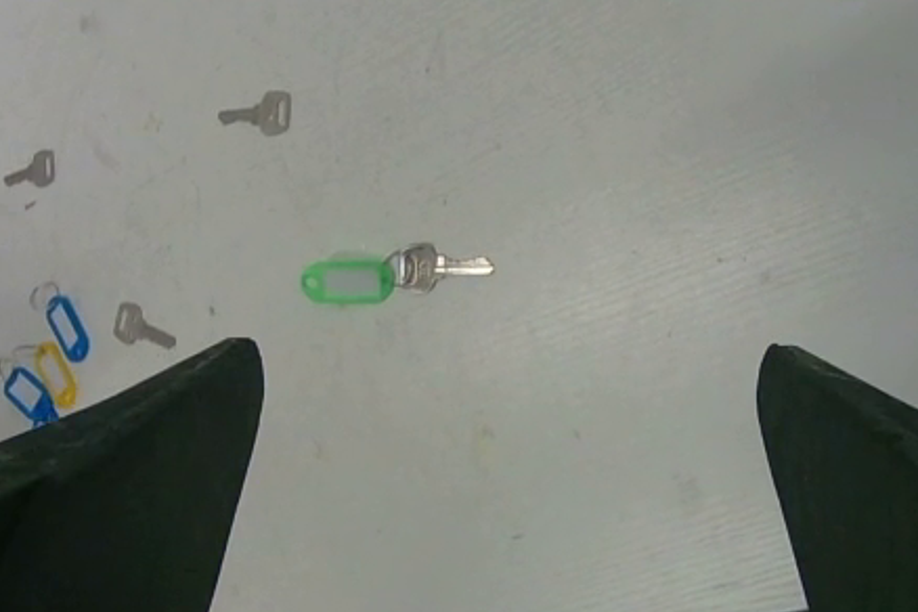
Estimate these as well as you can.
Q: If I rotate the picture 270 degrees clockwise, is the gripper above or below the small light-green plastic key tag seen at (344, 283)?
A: above
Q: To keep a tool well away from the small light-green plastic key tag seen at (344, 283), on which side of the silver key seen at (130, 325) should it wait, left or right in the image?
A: left
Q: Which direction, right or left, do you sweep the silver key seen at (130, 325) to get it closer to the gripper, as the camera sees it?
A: right
